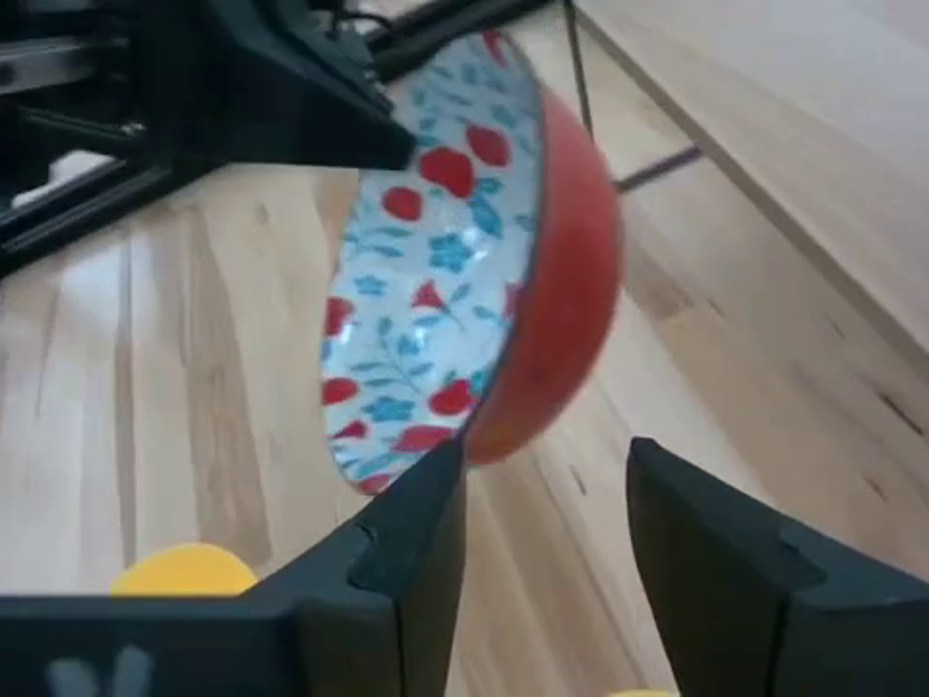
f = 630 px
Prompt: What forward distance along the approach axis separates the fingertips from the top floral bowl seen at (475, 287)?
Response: Roughly 10 cm.

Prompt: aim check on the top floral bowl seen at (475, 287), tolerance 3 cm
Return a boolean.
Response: True

